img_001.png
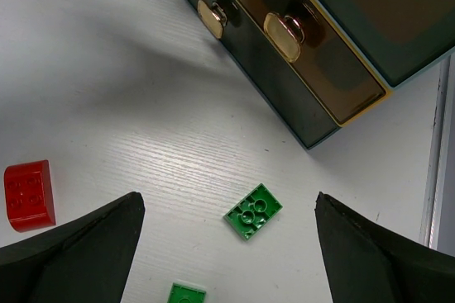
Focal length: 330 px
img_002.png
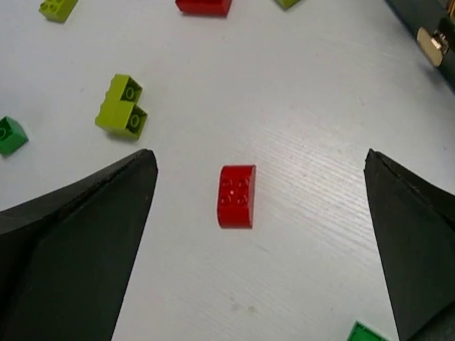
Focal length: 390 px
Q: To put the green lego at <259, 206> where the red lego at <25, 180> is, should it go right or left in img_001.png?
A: left
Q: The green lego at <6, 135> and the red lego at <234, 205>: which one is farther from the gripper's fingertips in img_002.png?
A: the green lego
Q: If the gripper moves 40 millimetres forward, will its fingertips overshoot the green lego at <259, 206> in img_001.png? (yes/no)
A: no
